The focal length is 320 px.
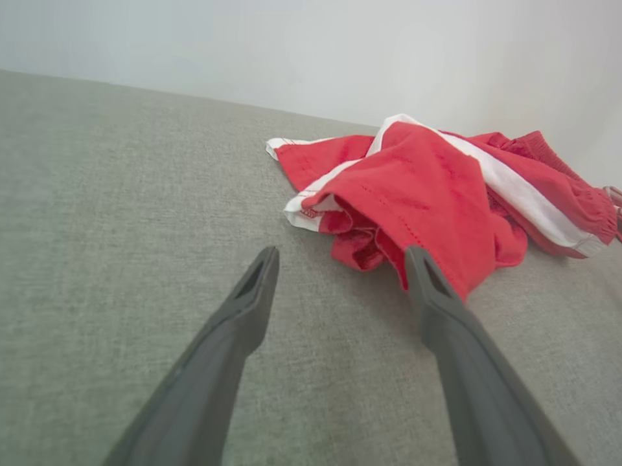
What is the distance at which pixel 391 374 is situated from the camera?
134mm

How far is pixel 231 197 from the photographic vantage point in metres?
0.189

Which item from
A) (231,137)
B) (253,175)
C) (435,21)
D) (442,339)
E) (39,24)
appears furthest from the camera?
(435,21)

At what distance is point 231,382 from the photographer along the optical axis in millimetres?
75

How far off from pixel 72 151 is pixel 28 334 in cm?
11.6

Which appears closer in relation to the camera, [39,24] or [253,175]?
[253,175]

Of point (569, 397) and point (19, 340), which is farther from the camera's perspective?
point (569, 397)

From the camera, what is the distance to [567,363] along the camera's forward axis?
0.168m

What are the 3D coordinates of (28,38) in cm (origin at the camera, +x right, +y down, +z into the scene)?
(-31.2, -21.5, 36.1)

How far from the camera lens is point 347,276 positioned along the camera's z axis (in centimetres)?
16.8

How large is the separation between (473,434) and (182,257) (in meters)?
0.131

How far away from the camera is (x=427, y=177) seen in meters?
0.164

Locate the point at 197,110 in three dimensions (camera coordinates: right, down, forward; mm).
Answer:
(-93, -101, 272)

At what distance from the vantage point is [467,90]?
57.1 cm

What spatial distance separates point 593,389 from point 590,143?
2.909 feet

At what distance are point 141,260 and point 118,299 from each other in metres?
0.021

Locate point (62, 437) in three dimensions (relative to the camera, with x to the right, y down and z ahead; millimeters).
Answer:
(-73, 60, 91)

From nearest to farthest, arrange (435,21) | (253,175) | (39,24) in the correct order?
(253,175) < (39,24) < (435,21)

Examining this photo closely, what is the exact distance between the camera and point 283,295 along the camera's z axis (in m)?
0.147

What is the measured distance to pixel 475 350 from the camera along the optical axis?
0.065 meters

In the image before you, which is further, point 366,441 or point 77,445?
point 366,441

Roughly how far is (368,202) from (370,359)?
70mm

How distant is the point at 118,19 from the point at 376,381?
46.7 centimetres
